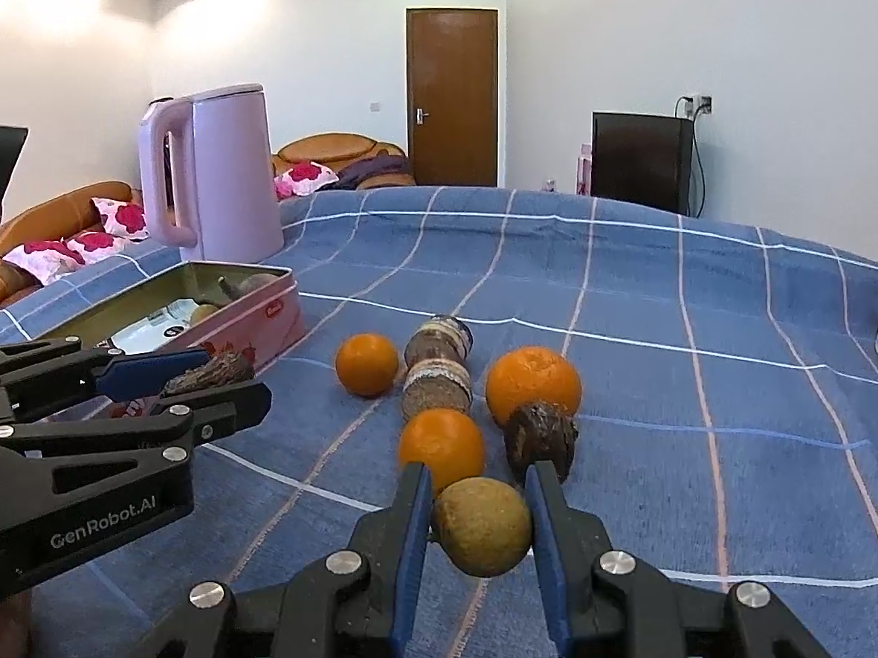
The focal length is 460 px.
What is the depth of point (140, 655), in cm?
4.5
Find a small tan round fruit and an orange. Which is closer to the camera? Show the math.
Small tan round fruit: at (479, 517), depth ≈ 10.0 cm
Orange: at (533, 372), depth ≈ 21.1 cm
Compare the depths: 10.0 < 21.1
Answer: small tan round fruit
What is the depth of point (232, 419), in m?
0.148
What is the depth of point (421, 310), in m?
0.349
